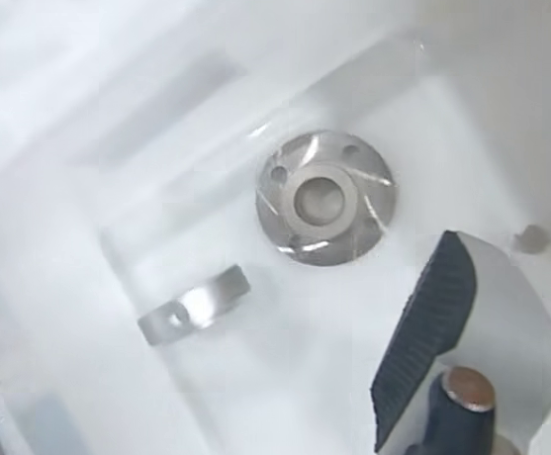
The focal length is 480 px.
Looking at pixel 303,208 and pixel 199,22, the camera sits closer to pixel 199,22.
Along the camera's viewing axis, pixel 367,167 is 20.8 centimeters out.
Looking through the camera, pixel 63,140 is about 14.1 centimeters away.
The direct distance between pixel 199,22 and pixel 63,140 works out to 5.7 centimeters.
